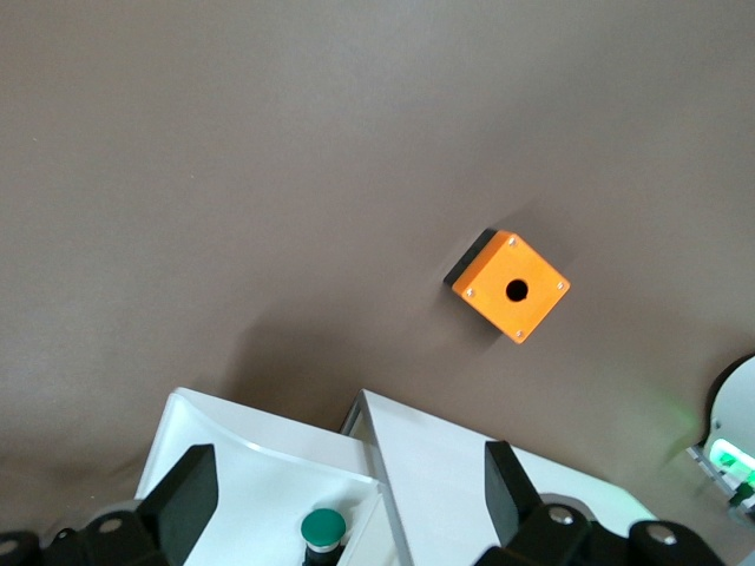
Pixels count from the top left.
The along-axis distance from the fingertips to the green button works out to 162 mm.
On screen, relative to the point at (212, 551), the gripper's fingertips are higher.
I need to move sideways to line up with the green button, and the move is 30 mm to the left.
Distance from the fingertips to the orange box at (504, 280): 277 mm.
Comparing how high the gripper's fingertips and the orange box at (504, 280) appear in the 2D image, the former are lower.
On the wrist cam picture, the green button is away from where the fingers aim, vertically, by 143 mm down.
